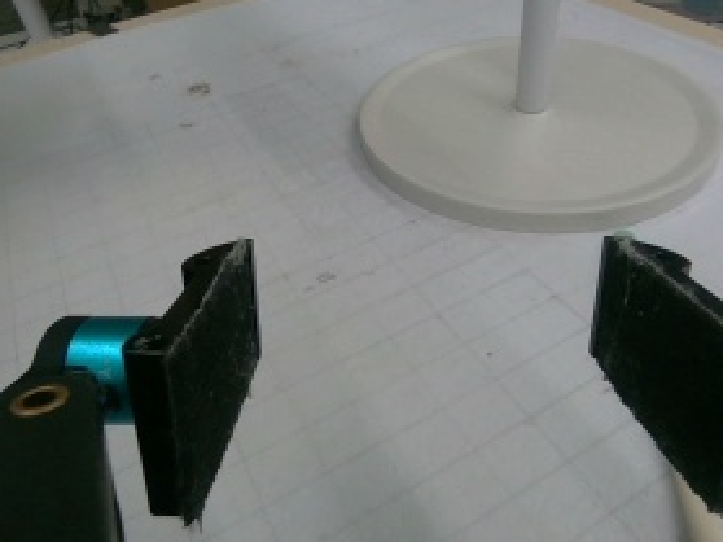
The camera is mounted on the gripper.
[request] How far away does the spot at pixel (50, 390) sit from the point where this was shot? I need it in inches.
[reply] 2.6
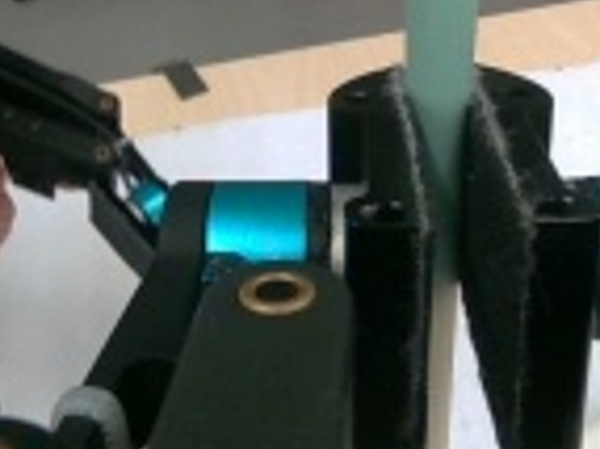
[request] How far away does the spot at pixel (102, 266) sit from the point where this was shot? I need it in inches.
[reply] 19.7
